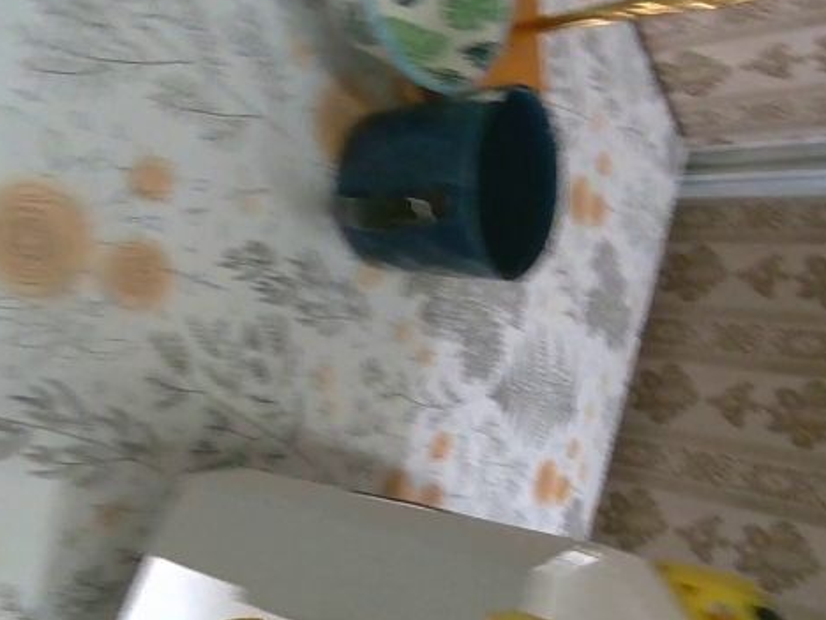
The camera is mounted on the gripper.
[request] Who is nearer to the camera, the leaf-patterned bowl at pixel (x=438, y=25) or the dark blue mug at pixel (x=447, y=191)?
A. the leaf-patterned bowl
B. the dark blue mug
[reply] B.
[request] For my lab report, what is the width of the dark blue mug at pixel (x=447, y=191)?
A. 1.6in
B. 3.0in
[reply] B.
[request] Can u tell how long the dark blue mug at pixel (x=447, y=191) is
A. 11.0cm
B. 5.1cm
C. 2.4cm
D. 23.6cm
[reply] A.
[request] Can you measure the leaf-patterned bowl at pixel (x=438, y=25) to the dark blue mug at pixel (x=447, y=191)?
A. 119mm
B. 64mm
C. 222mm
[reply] A.
